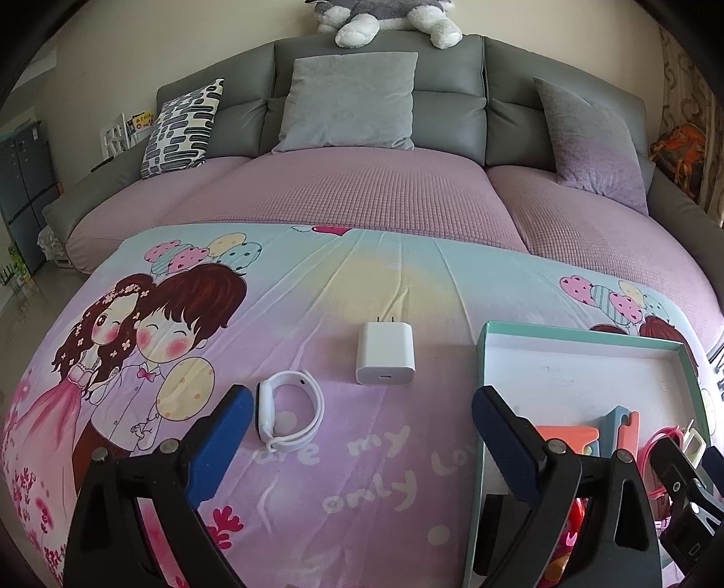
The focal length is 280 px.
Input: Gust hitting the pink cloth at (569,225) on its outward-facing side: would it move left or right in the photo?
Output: left
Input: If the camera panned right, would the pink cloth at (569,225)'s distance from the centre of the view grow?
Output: no
